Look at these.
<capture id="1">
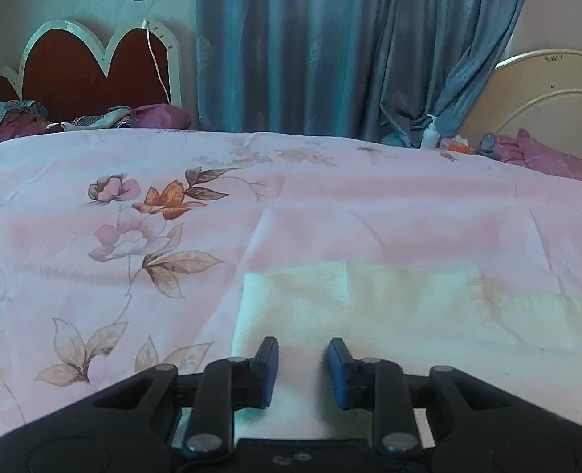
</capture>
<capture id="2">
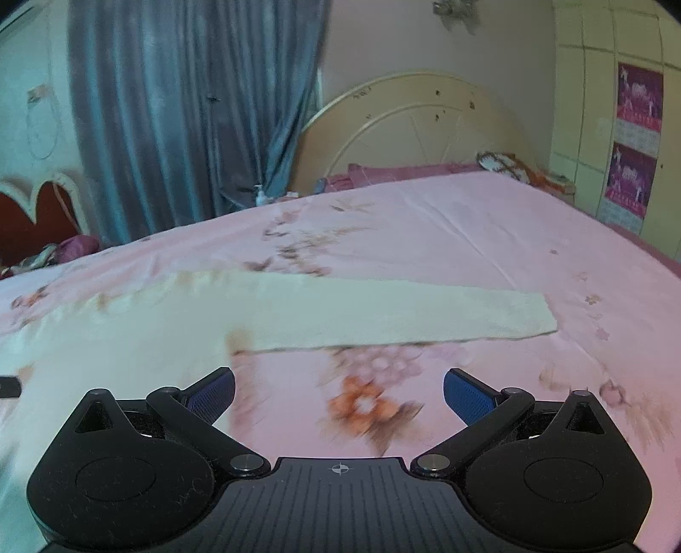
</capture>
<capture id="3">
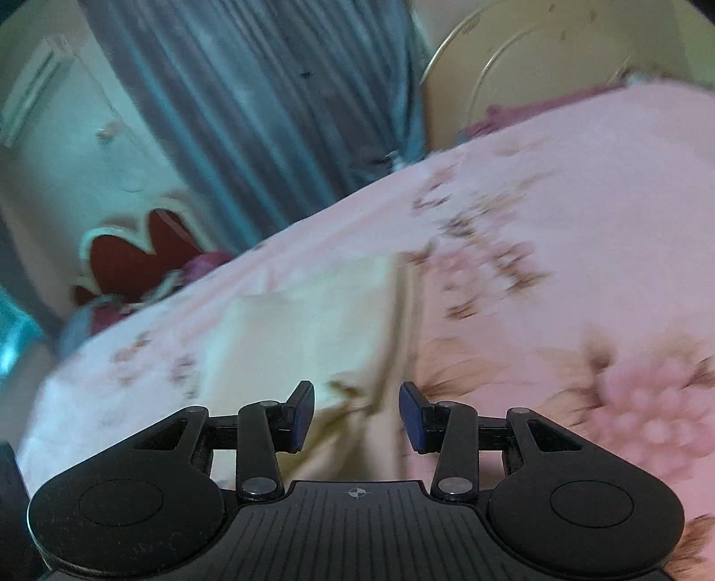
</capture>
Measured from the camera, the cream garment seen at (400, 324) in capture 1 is 16.7 cm away.
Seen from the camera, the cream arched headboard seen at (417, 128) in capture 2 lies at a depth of 165.3 cm.
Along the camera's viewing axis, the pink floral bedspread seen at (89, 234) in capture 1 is 21.5 cm out.
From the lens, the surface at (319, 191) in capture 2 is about 166.0 cm away.
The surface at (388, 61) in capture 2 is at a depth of 140.9 cm.
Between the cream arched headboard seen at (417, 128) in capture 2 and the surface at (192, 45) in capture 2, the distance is 133.0 cm.
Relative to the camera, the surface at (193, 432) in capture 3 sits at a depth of 7.5 cm.
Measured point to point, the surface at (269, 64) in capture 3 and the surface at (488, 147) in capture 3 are 120.2 cm apart.
